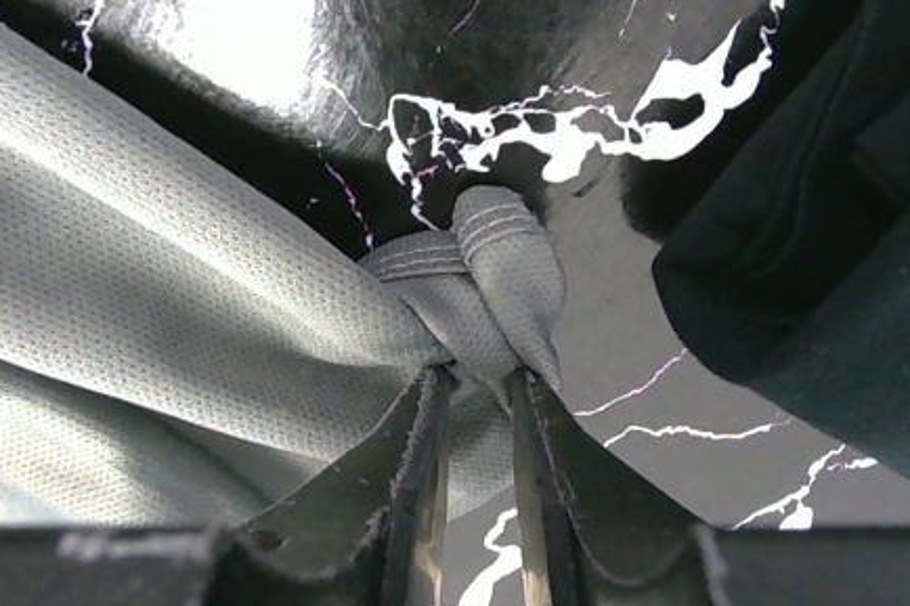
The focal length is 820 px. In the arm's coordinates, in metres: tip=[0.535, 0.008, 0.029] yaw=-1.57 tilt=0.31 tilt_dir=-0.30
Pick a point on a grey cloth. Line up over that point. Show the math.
Grey cloth: pixel (49, 294)
Spot straight below the gripper: (478, 377)
Gap right in the image: about -0.069 m
Gap up in the image: about 0.023 m
Image right, in the arm's axes = (cos(yaw), sin(yaw)) = (cos(-1.57), sin(-1.57)) = (0.001, -1.000)
Image up, in the arm's axes = (-sin(yaw), cos(yaw)) = (1.000, 0.001)
Move = gap right * image right + gap up * image up = -0.069 * (0.001, -1.000) + 0.023 * (1.000, 0.001) = (0.023, 0.069) m
Goal = tip + move = (0.535, 0.008) + (0.023, 0.069) = (0.558, 0.077) m
Distance to move = sqrt(0.023^2 + 0.069^2) = 0.073 m
Lined up before the move (within 0.02 m)? 0.073 >= 0.02, so no
